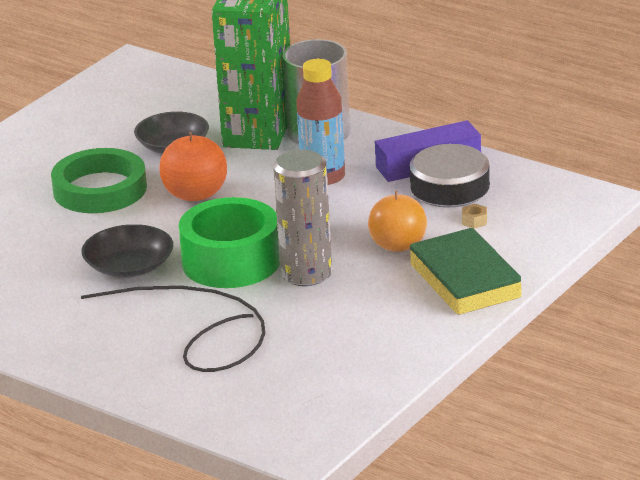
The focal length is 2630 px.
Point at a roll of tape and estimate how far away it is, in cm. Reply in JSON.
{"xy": [100, 195], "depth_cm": 281.2}
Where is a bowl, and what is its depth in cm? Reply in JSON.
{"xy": [127, 250], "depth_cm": 274.5}
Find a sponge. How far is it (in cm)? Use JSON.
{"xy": [465, 271], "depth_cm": 263.5}
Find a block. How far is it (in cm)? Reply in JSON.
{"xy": [413, 143], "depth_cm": 285.3}
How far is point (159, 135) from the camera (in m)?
2.957
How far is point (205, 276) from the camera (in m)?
2.679
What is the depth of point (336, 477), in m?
2.407
